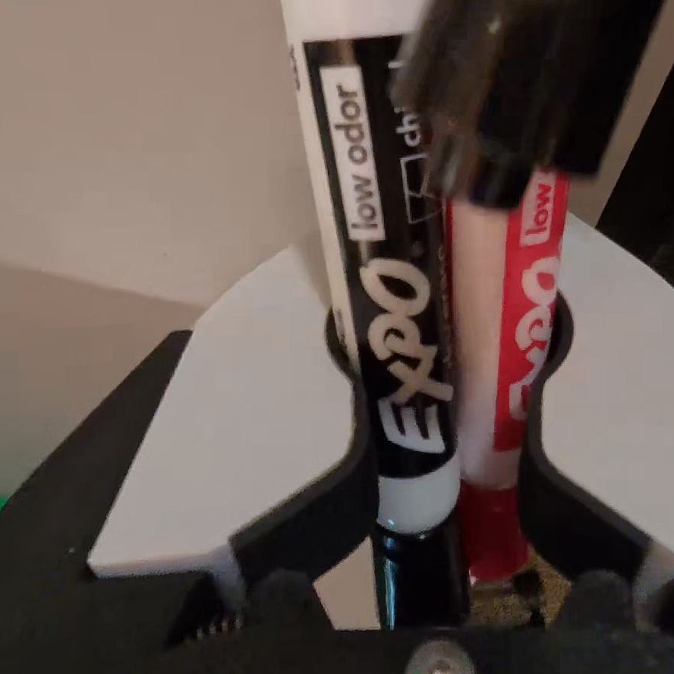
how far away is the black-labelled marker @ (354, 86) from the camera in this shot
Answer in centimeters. 7.0 cm
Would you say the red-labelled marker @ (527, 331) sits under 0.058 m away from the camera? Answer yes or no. no
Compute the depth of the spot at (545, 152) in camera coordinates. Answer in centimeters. 4.0 cm
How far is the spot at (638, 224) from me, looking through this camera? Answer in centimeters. 22.3 cm
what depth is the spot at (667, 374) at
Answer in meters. 0.079 m
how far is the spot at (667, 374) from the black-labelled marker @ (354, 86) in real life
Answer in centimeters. 5.7 cm
